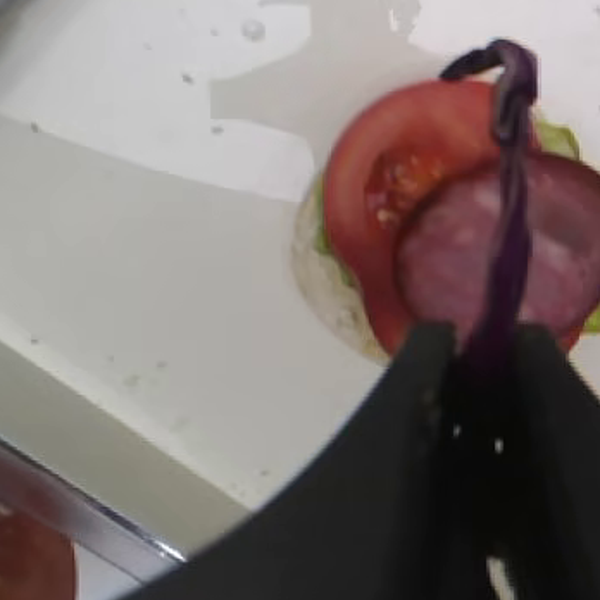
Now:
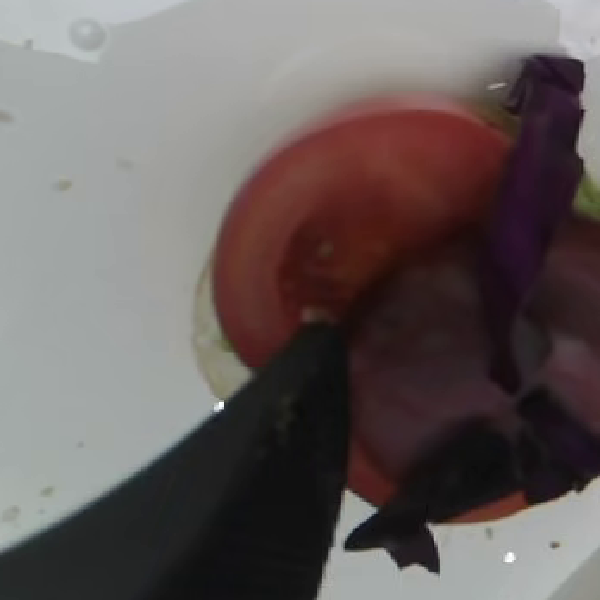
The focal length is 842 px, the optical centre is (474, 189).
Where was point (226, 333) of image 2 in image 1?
[326, 226]
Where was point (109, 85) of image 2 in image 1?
[265, 65]
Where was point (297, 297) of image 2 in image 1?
[375, 204]
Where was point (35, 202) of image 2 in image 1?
[203, 141]
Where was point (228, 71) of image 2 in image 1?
[342, 62]
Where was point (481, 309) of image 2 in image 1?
[499, 215]
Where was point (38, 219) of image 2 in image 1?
[203, 153]
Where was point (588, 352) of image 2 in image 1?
[569, 254]
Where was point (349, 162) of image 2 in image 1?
[421, 110]
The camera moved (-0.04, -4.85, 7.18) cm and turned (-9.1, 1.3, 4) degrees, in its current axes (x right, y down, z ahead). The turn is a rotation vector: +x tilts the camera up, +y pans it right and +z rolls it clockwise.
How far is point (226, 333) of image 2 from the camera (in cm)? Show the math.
In image 1: (326, 226)
Lens distortion: small
Corrected for the turn = (326, 226) rotated by (9.1, -1.3, -4) degrees = (304, 103)
Shift in y = 103 - 333 = -230 px
Pixels from centre = 103 - 189 = -86 px
Depth = (focal length * move down - pixels from centre * move ahead) / shift = (842 * (-4.85) - (-86) * 7.18) / (-230) = (-4083.7 - (-617.48)) / (-230) = -3466.22 / (-230) = 15.1 cm
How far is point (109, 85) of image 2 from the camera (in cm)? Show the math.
In image 1: (265, 65)
Lens distortion: small
Corrected for the turn = (265, 65) rotated by (9.1, -1.3, -4) degrees = (223, -61)
Shift in y = -61 - 85 = -146 px
Pixels from centre = -61 - 189 = -250 px
Depth = (focal length * move down - pixels from centre * move ahead) / shift = (842 * (-4.85) - (-250) * 7.18) / (-146) = (-4083.7 - (-1795)) / (-146) = -2288.7 / (-146) = 15.7 cm
